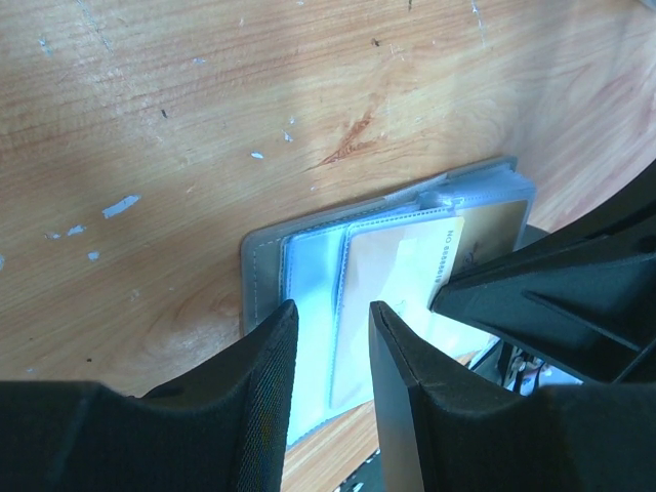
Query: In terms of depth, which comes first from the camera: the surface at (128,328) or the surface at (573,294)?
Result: surface at (128,328)
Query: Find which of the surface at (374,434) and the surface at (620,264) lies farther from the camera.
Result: surface at (374,434)
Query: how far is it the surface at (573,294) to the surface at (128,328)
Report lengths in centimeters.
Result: 16.5
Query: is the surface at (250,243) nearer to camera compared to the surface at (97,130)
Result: No.
